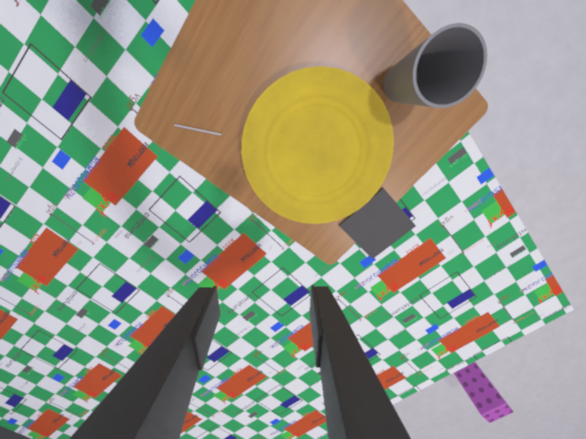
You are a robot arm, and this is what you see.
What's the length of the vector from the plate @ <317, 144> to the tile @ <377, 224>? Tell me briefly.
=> 6.5 inches
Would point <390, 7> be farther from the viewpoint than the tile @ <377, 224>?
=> Nope
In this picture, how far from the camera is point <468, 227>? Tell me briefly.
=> 16.3 inches from the camera.
